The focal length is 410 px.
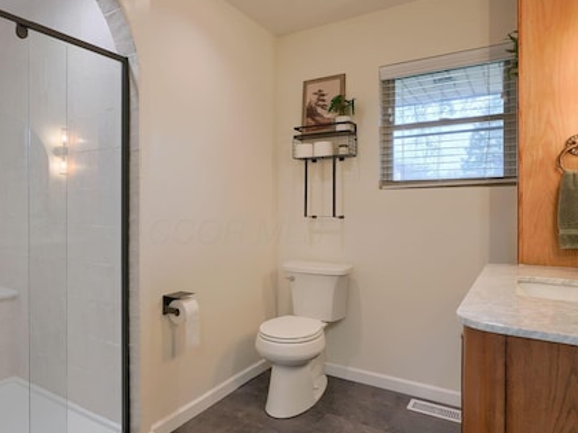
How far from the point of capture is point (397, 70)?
283 cm

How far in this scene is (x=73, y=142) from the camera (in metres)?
2.18

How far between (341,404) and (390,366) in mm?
467

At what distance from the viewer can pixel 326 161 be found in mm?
3027

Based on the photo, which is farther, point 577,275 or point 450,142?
point 450,142

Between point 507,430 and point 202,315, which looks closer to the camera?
point 507,430

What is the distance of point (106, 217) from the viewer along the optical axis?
2.04 meters

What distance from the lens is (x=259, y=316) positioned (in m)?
3.02

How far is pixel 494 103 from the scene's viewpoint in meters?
2.63

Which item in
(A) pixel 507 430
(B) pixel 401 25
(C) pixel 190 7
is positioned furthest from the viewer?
(B) pixel 401 25

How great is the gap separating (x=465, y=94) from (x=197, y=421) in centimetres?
251

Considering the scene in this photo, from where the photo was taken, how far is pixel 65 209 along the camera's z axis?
218cm

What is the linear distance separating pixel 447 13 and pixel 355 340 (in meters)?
2.16

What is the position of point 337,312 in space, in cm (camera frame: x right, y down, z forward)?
(31, 65, 281)

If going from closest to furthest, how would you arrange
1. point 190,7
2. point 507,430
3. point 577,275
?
1. point 507,430
2. point 577,275
3. point 190,7

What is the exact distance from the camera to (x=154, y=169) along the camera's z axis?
6.82ft

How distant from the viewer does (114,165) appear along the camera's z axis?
203 centimetres

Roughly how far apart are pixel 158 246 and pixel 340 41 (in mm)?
1937

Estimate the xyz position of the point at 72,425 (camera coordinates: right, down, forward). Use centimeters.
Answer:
(-114, 110, 201)

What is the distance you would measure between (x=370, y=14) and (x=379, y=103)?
1.98 ft

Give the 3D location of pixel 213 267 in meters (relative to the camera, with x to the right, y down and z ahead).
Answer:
(-0.48, 0.32, 2.55)

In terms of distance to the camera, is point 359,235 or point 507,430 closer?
point 507,430

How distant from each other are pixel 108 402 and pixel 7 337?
99 cm
